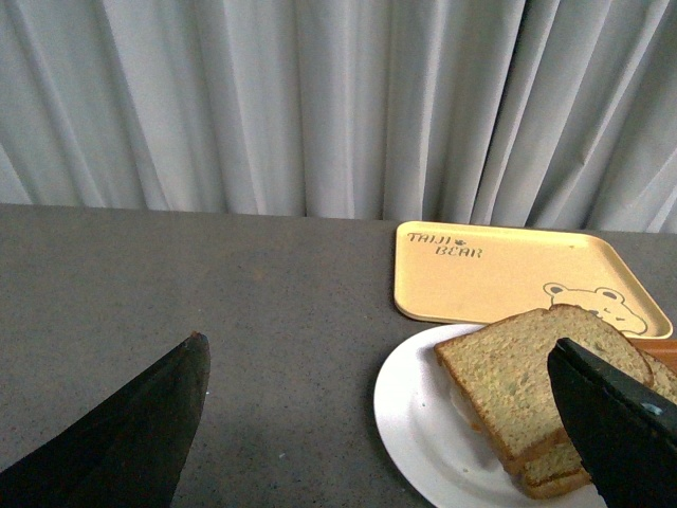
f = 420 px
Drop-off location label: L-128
How far off is the point at (328, 373) from whoever took this picture?
Answer: 41.8 cm.
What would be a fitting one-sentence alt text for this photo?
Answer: Two black gripper fingers reach over a dark table with slices of bread on a white plate and a yellow tray behind it.
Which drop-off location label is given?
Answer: The drop-off location label is L-128.
Which lies at a shorter distance from the camera: the point at (470, 488) or the point at (495, 141)?
Answer: The point at (470, 488).
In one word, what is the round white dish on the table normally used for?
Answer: Serving
Which one is closer up, the point at (463, 347) or the point at (547, 267)?
Answer: The point at (463, 347).
With the point at (177, 405) as zero, what's the depth of the plate near (423, 424)?
Answer: 27.6 cm.
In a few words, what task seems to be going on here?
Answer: Picking up or placing bread
